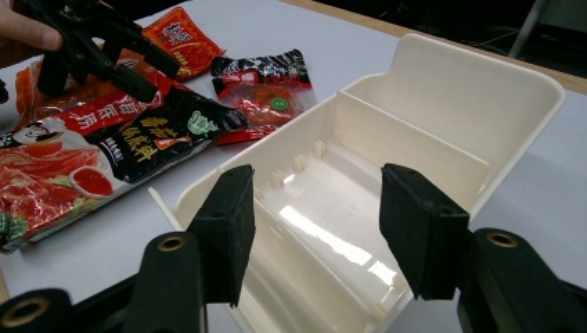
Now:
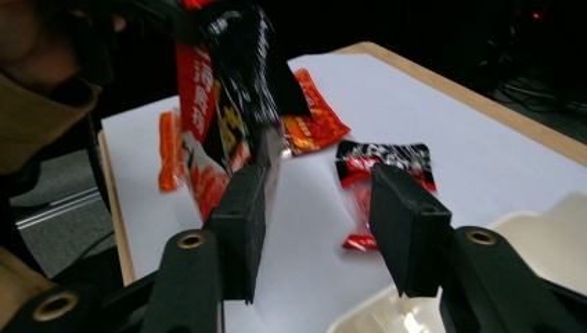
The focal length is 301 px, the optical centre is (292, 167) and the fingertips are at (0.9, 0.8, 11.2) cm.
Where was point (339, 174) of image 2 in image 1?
[216, 89]
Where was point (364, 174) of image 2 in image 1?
[239, 82]
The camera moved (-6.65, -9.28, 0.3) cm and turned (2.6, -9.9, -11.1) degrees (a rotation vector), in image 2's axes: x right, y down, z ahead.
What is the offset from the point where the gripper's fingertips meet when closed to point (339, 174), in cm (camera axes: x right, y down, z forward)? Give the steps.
Match in image 1: (216, 89)
Lens distortion: small
Without the rotation = (216, 89) rotated by (-2.6, 9.9, 11.1) degrees = (284, 97)
Disparity in y = 97 − 174 = -77 px
Pixels from centre = 97 − 167 = -70 px
Depth = (focal length × move down − pixels from centre × move ahead) / disparity = (301 × (-9.28) − (-70) × 0.3) / (-77) = (-2793.28 − (-21)) / (-77) = -2772.28 / (-77) = 36.0 cm
Right of the camera = (x − centre x) × depth / focal length = (339 − 292) × 36.0 / 301 = 5.6 cm
Down from the camera = (y − centre y) × depth / focal length = (174 − 167) × 36.0 / 301 = 0.8 cm
From the fingertips = (right, down, depth) − fingertips = (5.6, 0.8, 36.0) − (0.9, 0.8, 11.2) = (4.7, 0.0, 24.8) cm
Would closing now pinch that exact spot? no
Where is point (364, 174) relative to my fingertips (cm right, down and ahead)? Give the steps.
Match in image 1: (239, 82)
Lens distortion: small
Without the rotation = (239, 82) rotated by (-2.6, 9.9, 11.1) degrees = (307, 94)
Disparity in y = 94 − 174 = -80 px
Pixels from centre = 94 − 167 = -73 px
Depth = (focal length × move down − pixels from centre × move ahead) / disparity = (301 × (-9.28) − (-73) × 0.3) / (-80) = (-2793.28 − (-21.9)) / (-80) = -2771.38 / (-80) = 34.6 cm
Right of the camera = (x − centre x) × depth / focal length = (364 − 292) × 34.6 / 301 = 8.3 cm
Down from the camera = (y − centre y) × depth / focal length = (174 − 167) × 34.6 / 301 = 0.8 cm
From the fingertips = (right, down, depth) − fingertips = (8.3, 0.8, 34.6) − (0.9, 0.8, 11.2) = (7.4, 0.0, 23.4) cm
Would closing now pinch that exact spot? no
